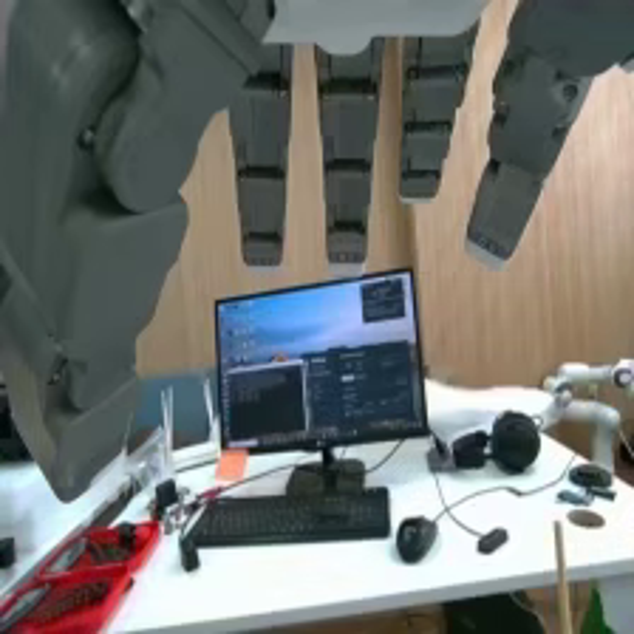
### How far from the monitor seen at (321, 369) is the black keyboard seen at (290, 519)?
0.292 m

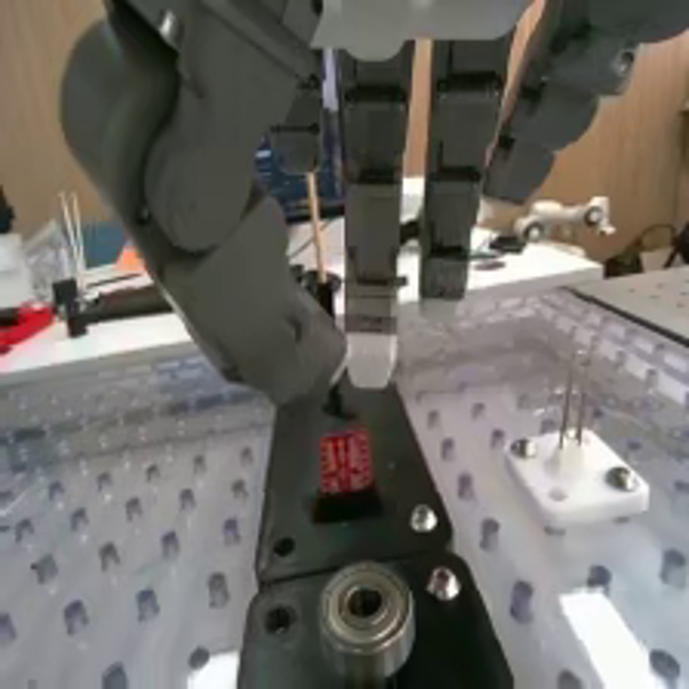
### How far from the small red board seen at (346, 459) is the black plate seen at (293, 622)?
0.049 m

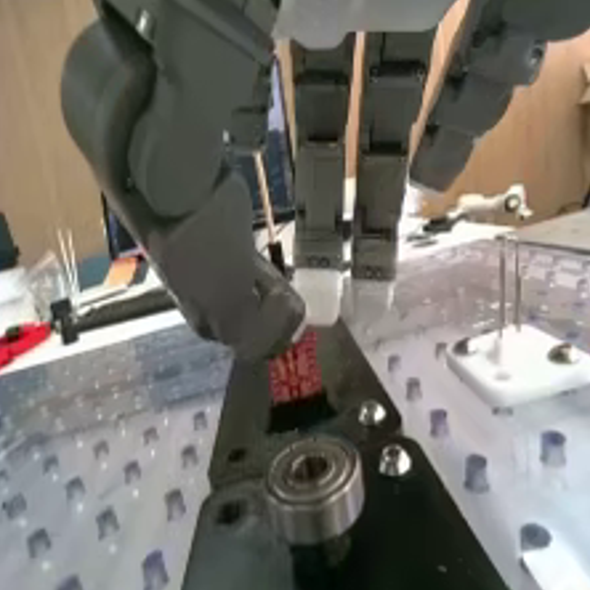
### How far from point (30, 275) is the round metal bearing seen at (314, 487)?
1.166 m

